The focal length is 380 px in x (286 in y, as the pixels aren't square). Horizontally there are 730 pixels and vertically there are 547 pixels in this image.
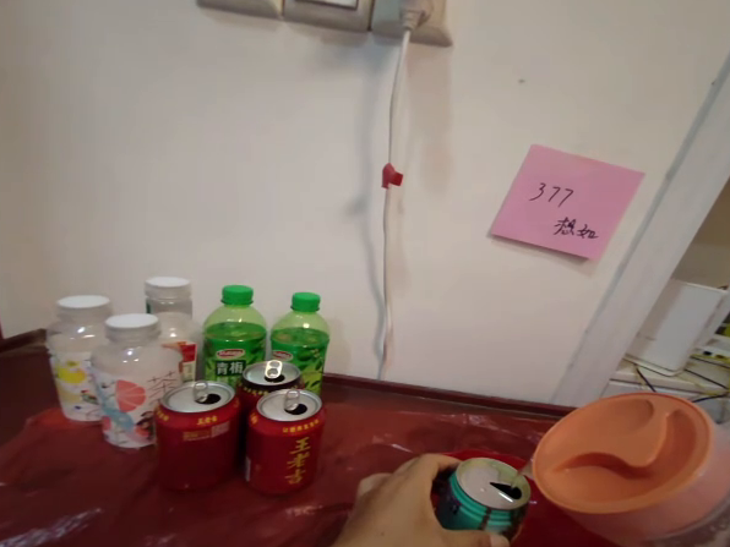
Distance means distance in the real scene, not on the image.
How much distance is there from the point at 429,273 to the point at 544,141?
23.9 cm

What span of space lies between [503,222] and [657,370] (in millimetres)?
400

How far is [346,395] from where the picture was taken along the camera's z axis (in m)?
0.526

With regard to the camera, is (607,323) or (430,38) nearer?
(430,38)

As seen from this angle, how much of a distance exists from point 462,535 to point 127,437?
1.131 ft

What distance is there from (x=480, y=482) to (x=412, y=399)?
0.838ft

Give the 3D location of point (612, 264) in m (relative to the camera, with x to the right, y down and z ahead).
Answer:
(0.316, -0.016, 0.457)

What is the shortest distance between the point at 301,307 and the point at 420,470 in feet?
0.812

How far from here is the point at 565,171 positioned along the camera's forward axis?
1.442 ft

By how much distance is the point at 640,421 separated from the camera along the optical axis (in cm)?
21.8

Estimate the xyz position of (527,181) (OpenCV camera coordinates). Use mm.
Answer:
(193, -142, 450)

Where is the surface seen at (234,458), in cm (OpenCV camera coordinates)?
(-11.9, 22.7, 35.4)

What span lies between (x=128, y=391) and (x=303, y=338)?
0.600 ft

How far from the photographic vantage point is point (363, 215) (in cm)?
49.7

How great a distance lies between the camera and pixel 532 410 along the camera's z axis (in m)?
0.512

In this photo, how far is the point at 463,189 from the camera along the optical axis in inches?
18.41

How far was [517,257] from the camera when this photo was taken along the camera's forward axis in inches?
18.75

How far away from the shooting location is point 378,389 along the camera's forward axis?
0.543 metres

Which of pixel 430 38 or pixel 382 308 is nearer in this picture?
pixel 430 38

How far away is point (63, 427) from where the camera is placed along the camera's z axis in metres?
0.437
